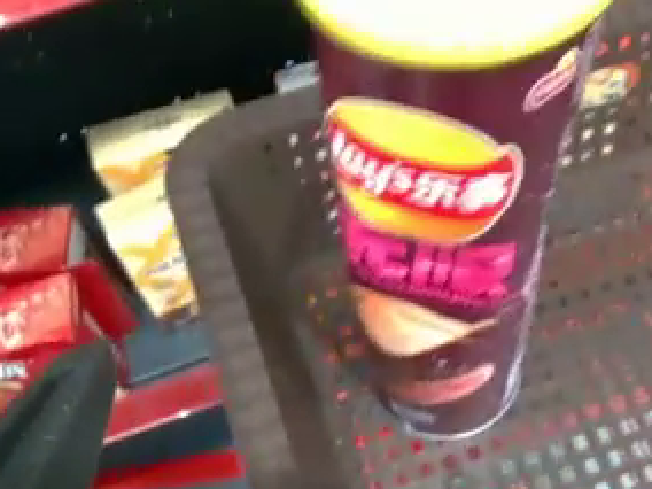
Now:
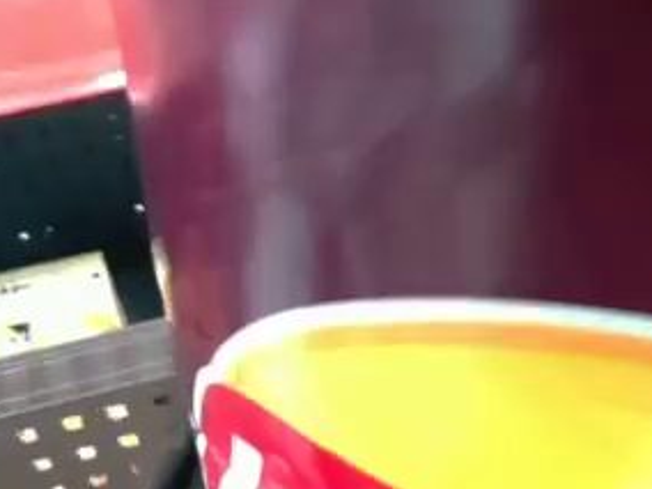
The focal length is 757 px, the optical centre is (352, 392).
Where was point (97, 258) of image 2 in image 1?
[224, 93]
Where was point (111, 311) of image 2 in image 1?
hidden
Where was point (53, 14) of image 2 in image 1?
out of view
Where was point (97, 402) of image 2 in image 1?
[310, 130]
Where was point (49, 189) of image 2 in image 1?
[180, 37]
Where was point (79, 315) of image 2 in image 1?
hidden
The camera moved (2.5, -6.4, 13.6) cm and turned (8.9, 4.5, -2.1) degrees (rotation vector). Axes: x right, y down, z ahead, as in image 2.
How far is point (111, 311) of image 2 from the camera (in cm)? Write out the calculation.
In image 1: hidden, so can't triangulate
Estimated depth ~ 48.5 cm
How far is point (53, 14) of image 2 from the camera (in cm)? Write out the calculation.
In image 1: out of view, so can't triangulate
Estimated depth ~ 17.6 cm
